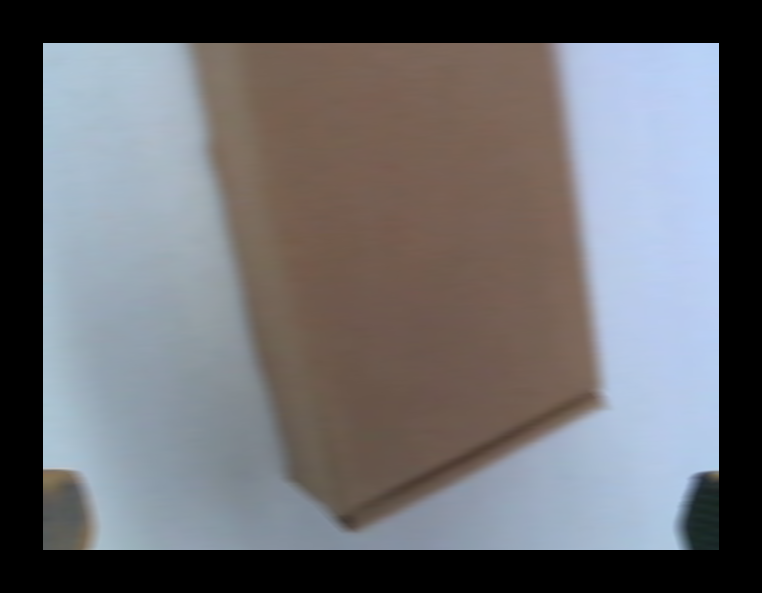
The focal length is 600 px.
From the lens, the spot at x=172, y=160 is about 170 mm away.
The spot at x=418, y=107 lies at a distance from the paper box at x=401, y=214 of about 29 mm.
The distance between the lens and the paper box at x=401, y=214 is 158 mm.
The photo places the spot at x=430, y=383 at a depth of 167 mm.
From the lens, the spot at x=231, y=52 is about 140 mm away.
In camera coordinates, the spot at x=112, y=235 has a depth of 164 mm.
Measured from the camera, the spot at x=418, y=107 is 158 mm away.
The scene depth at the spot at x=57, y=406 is 161 mm.
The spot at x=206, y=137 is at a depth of 174 mm.
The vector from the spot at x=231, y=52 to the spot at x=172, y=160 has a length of 43 mm.
